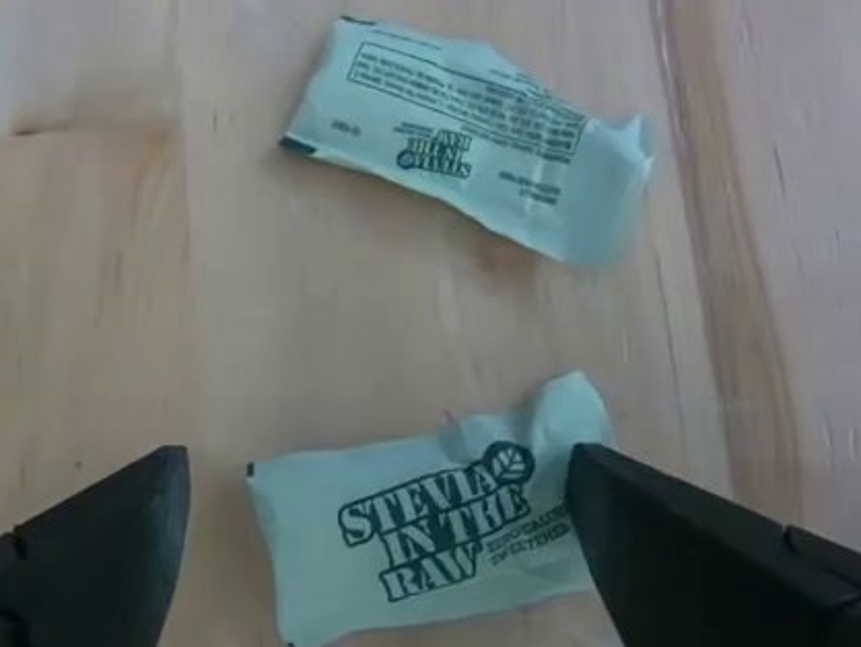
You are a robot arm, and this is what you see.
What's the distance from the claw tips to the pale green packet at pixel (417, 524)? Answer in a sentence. From the fingertips, the distance to the pale green packet at pixel (417, 524) comes to 7 millimeters.
